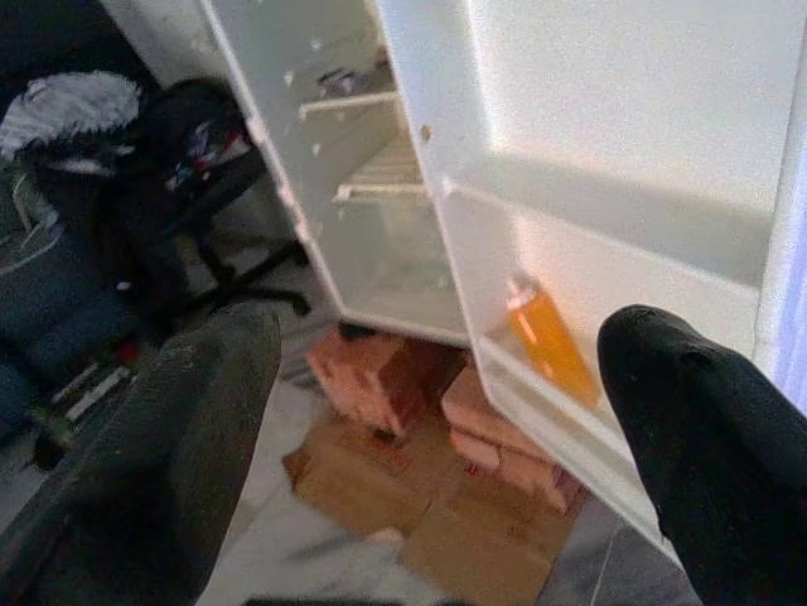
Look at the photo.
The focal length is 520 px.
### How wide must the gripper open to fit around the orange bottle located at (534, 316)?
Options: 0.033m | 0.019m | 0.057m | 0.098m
0.057m

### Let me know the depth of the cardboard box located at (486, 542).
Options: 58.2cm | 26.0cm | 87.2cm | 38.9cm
87.2cm

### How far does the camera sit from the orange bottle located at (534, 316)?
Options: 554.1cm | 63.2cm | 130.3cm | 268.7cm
63.2cm

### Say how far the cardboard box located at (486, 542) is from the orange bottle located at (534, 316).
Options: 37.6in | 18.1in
18.1in

